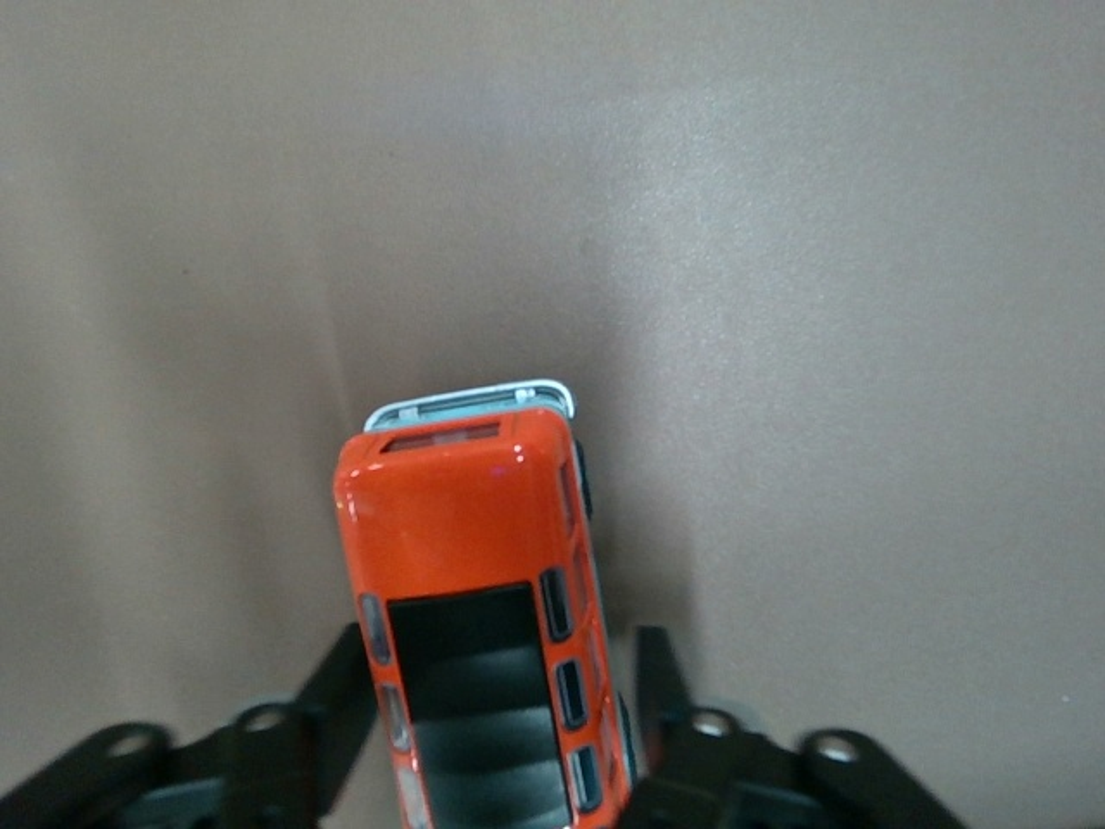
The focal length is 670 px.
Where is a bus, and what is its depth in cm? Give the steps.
Position in the image: (461, 499)
Edges: (363, 637), (599, 597)
Span in pixels = √((599 - 363)² + (637 - 597)²) = 239 px
Actual span ≈ 4.7 cm
Depth = focal length · actual span / span in pixels = 670 · 4.7 / 239 = 13.2 cm
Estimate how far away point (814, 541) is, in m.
0.165
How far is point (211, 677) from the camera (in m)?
0.173
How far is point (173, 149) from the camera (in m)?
0.154
